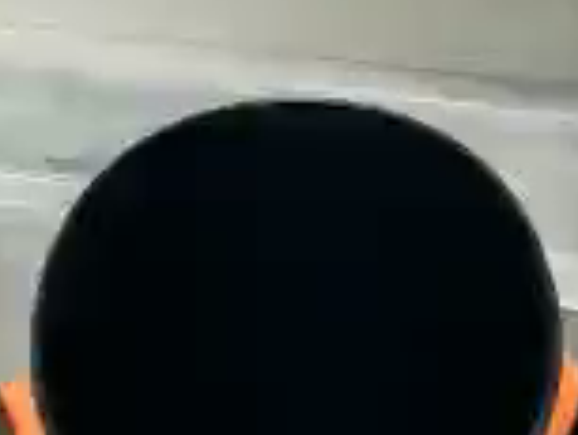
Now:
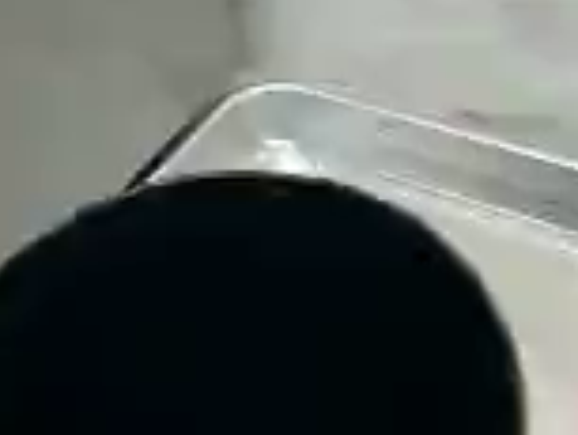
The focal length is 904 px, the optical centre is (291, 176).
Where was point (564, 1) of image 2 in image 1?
[79, 77]
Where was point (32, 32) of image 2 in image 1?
out of view
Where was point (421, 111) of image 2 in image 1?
[22, 161]
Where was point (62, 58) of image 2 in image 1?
out of view
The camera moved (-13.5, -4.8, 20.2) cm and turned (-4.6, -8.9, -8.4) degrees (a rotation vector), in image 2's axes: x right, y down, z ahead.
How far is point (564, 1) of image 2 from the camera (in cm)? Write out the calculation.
In image 1: (79, 77)
Lens distortion: small
Without the rotation = (79, 77) rotated by (4.6, 8.9, 8.4) degrees = (243, -14)
Disparity in x = 243 - 564 = -321 px
Pixels from centre = 243 - 291 = -48 px
Depth = (focal length * move right - pixels from centre * move ahead) / disparity = (904 * (-13.5) - (-48) * 20.2) / (-321) = (-12204 - (-969.6)) / (-321) = -11234.4 / (-321) = 35.0 cm
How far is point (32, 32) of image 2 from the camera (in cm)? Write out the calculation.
In image 1: out of view, so can't triangulate
Depth by eye ≈ 28.4 cm
